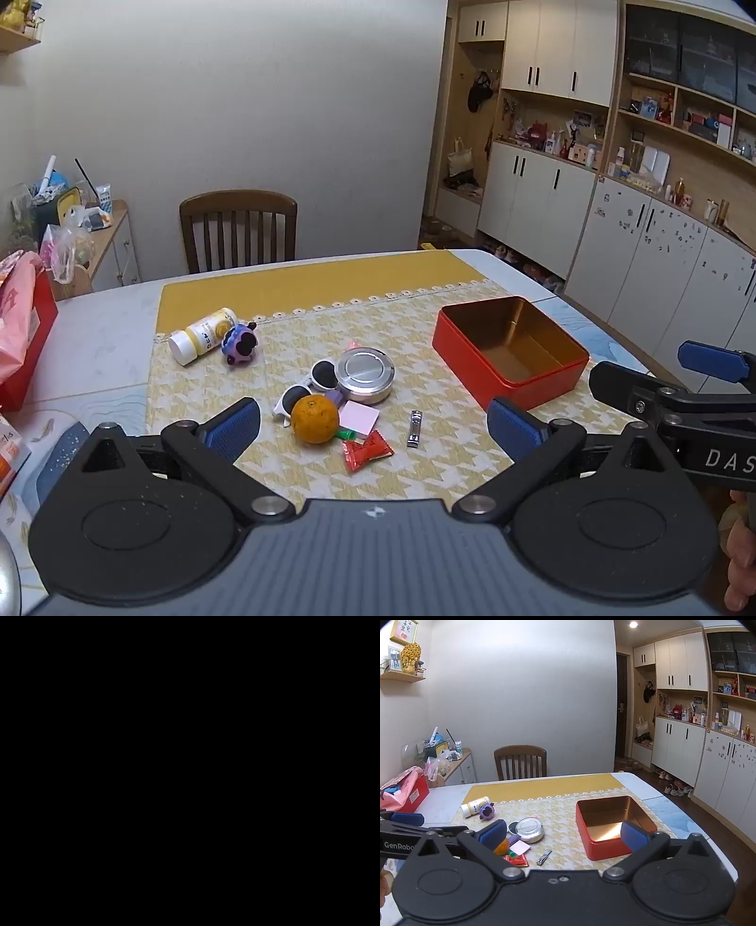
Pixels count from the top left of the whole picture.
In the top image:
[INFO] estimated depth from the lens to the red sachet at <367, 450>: 36 centimeters.
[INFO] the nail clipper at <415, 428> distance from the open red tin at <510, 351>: 25 centimeters.
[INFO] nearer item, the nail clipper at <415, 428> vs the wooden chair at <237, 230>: The nail clipper.
